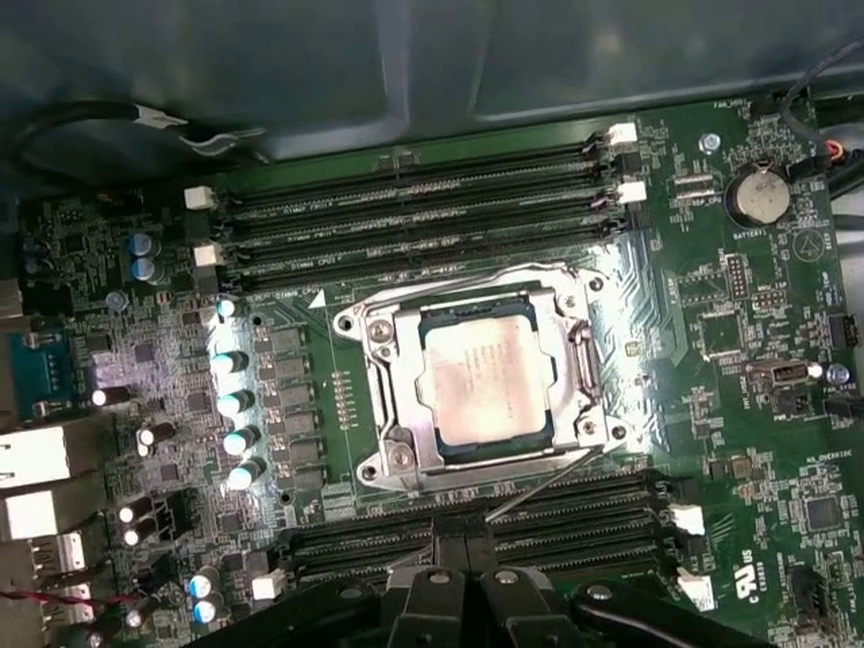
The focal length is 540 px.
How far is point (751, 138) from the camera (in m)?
0.203
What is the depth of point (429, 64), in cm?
14.9
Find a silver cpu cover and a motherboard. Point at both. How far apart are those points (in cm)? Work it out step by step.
Silver cpu cover: pixel (505, 371), depth ≈ 19.2 cm
Motherboard: pixel (311, 358), depth ≈ 19.8 cm
Offset across the image ≈ 7.1 cm
Depth offset = 19.8 − 19.2 = 0.6 cm
Distance = √(offset across the image² + depth offset²) = √(7.1² + 0.6²) = 7.1 cm
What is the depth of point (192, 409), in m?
0.196
